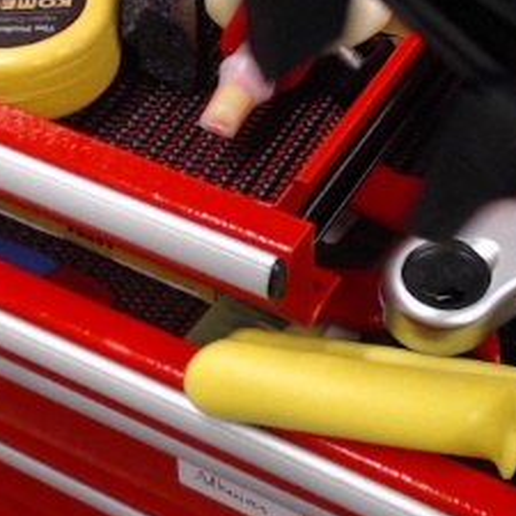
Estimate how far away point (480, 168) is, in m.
0.25
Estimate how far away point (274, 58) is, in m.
0.30
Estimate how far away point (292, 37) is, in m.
0.30
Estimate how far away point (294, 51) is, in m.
0.30
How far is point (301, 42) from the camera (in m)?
0.30
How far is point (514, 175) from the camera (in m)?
0.25
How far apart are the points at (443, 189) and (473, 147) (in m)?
0.02
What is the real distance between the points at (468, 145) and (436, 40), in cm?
2.2
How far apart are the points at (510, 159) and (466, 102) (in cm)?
1.3
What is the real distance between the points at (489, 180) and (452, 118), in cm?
1.3
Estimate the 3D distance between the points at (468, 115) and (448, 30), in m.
0.02
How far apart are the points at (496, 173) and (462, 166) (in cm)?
0.8
